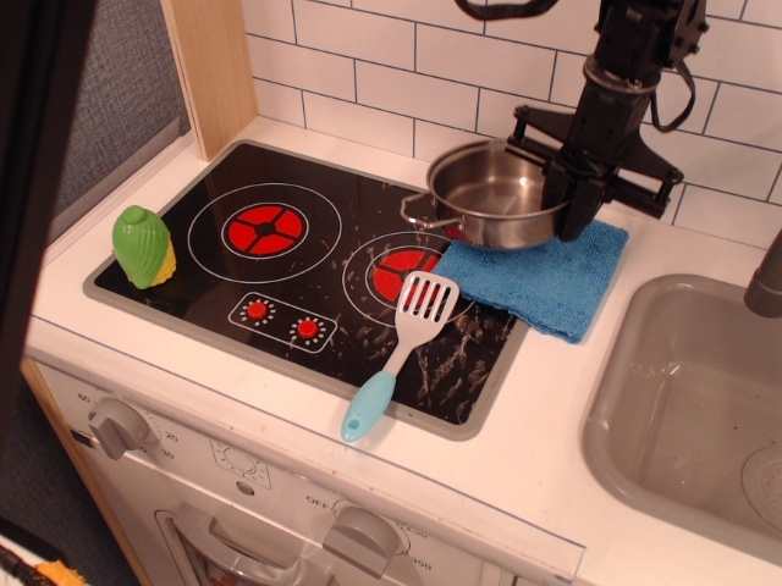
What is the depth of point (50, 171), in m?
0.144
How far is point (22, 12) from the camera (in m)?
0.126
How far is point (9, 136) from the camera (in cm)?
13.5
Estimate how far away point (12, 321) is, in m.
0.154
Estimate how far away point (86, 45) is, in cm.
13.8
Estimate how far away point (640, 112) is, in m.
0.421
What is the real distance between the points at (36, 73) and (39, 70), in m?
0.001
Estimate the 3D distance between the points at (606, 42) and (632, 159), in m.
0.069
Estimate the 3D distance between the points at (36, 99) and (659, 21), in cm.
31.1
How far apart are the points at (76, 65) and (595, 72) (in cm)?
30.6
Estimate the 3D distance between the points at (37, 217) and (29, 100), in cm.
2.4
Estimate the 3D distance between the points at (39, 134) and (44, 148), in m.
0.003
